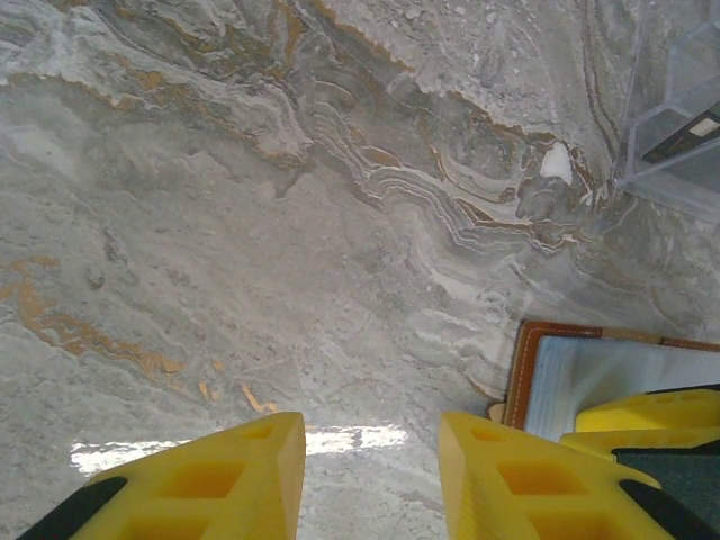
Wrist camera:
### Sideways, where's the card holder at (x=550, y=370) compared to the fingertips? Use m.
0.088 m right

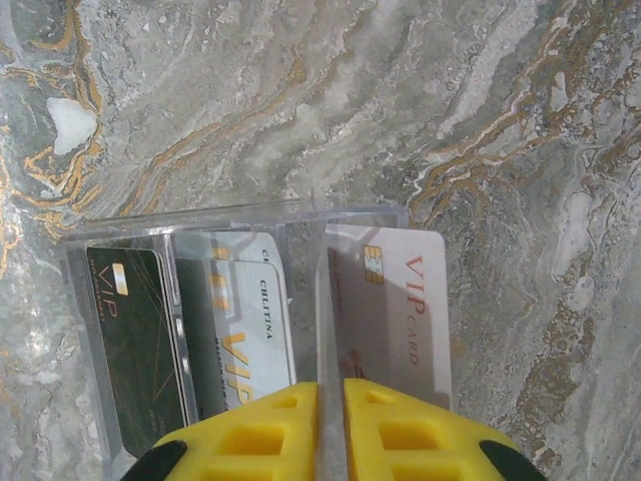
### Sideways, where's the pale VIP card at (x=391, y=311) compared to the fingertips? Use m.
0.017 m right

